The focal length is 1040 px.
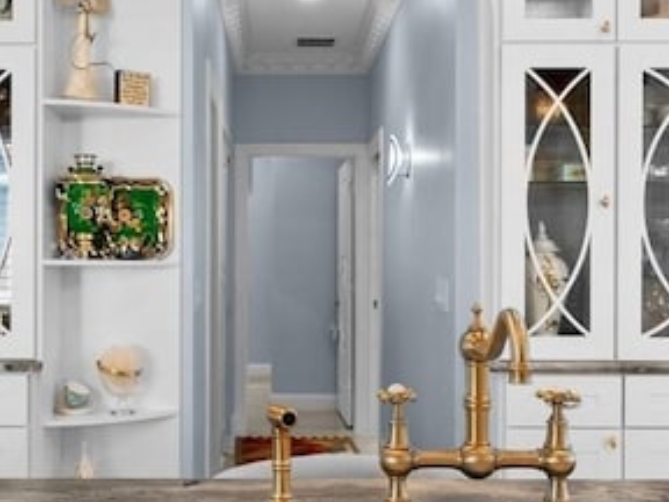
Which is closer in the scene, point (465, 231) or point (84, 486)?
point (84, 486)

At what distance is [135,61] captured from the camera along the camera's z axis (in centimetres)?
348

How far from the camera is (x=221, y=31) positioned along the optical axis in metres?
5.54

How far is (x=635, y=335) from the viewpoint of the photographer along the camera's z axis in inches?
122

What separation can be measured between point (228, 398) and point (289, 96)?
2.18 meters

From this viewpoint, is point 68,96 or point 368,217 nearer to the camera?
point 68,96

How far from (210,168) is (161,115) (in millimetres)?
1165

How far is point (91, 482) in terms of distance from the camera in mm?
1450

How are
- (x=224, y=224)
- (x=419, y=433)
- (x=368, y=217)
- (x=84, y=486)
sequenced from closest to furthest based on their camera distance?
(x=84, y=486) < (x=419, y=433) < (x=224, y=224) < (x=368, y=217)

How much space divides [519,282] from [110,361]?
1.32 meters

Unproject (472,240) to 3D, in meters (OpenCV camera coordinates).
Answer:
(0.44, -0.03, 3.41)

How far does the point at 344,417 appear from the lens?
7.40 m

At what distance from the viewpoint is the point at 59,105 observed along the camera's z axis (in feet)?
10.5

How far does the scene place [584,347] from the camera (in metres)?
3.10

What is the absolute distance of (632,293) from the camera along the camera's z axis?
3114 mm

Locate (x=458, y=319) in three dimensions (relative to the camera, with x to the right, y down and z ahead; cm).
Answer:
(42, 24, 360)

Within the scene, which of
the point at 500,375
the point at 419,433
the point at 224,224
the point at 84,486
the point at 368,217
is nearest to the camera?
the point at 84,486

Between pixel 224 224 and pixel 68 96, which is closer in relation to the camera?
pixel 68 96

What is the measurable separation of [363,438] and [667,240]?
385 centimetres

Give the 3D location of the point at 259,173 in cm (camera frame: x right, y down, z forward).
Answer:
(-64, -65, 868)

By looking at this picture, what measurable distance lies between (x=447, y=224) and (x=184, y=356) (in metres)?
1.12

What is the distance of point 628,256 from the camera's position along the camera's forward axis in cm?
312

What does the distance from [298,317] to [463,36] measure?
518 centimetres
